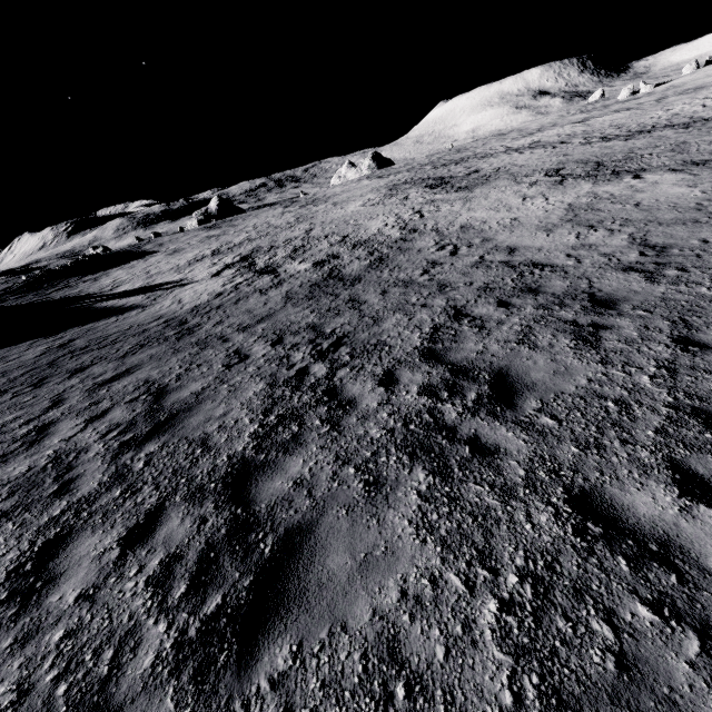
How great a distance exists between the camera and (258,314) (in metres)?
12.4

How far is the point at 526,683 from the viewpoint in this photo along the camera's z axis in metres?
2.32

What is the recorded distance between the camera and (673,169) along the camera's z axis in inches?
675

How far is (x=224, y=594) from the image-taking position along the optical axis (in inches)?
127

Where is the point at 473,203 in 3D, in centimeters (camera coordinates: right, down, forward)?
(747, -974, 2266)

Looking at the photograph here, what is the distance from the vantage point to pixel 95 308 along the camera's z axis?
20.7 m

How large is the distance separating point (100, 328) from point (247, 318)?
25.7 ft

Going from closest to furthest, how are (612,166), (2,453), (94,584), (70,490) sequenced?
(94,584) → (70,490) → (2,453) → (612,166)

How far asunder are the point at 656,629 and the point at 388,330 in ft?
22.1

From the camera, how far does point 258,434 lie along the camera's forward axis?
5.56 m

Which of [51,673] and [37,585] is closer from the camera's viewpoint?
[51,673]

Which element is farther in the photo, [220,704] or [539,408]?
[539,408]

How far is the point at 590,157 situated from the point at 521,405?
3072 centimetres

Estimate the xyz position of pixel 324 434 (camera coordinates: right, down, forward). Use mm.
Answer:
(-469, 1159, 5262)

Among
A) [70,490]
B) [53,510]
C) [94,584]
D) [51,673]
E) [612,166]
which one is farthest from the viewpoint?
[612,166]

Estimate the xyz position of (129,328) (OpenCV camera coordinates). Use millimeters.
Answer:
(-9037, -1088, 14211)

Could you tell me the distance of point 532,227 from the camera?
14695 millimetres

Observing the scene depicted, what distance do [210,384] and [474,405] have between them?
17.9ft

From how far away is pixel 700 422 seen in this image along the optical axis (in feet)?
13.5

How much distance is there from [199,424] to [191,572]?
3.03 metres

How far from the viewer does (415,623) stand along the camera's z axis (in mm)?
2752

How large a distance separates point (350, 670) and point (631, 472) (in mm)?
3276

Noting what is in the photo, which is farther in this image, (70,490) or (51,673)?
(70,490)
